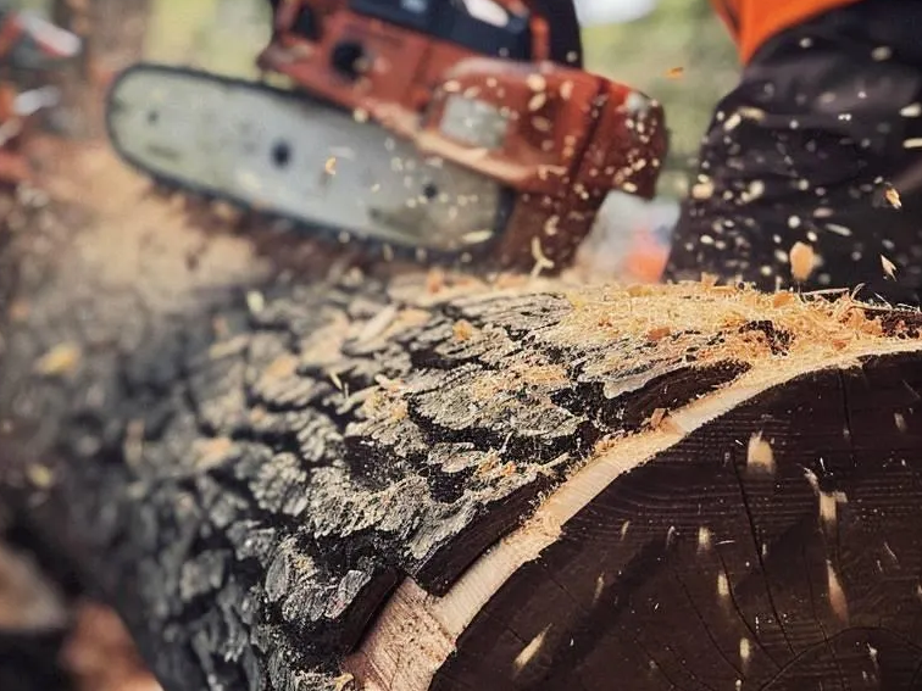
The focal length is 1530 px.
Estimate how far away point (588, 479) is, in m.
1.037
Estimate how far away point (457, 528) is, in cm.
105.3
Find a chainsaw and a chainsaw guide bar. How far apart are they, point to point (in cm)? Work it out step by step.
Chainsaw: pixel (406, 87), depth ≈ 153.3 cm
Chainsaw guide bar: pixel (298, 161), depth ≈ 157.4 cm
Offset in the image plane ≈ 13.2 cm
Depth offset = 157.4 - 153.3 = 4.1 cm
Straight-line distance = sqrt(offset in the image plane^2 + depth offset^2) = sqrt(13.2^2 + 4.1^2) = 13.8 cm
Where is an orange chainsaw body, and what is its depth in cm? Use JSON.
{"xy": [465, 67], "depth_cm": 146.8}
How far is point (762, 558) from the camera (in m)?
1.037
